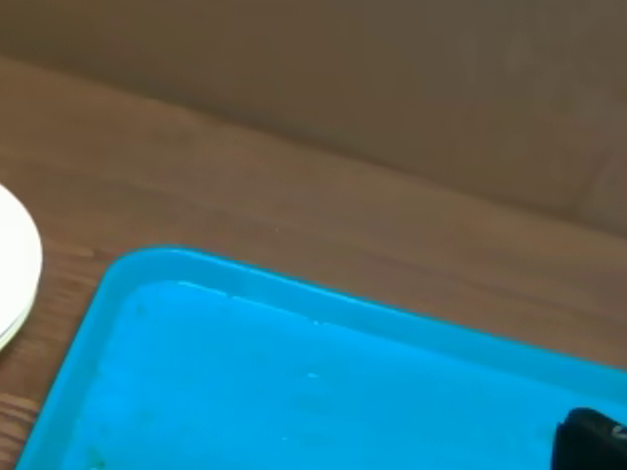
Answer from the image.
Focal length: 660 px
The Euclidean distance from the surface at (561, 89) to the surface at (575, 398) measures 297 mm.
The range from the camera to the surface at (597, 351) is 481 mm.
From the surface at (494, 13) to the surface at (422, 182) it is 161 mm.
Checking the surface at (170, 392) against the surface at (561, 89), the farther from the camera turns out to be the surface at (561, 89).
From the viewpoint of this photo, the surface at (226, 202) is 481 mm away.
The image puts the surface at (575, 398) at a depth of 420 mm.
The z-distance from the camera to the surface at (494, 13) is 563 mm.
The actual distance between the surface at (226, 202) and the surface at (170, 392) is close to 198 mm.
